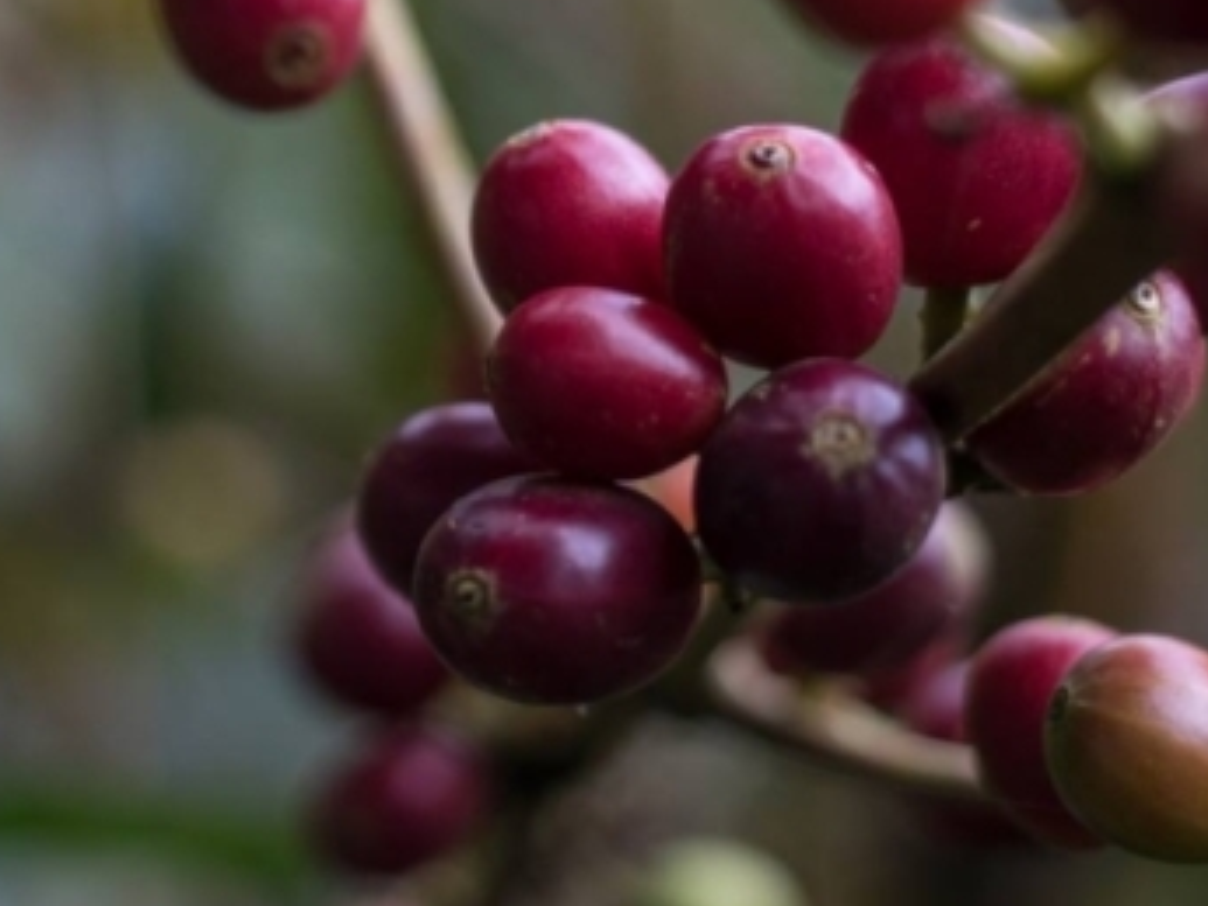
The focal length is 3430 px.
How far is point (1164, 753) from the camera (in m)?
0.158
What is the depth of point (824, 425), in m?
0.152
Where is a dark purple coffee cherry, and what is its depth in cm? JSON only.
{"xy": [558, 589], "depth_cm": 15.6}
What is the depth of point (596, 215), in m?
0.173
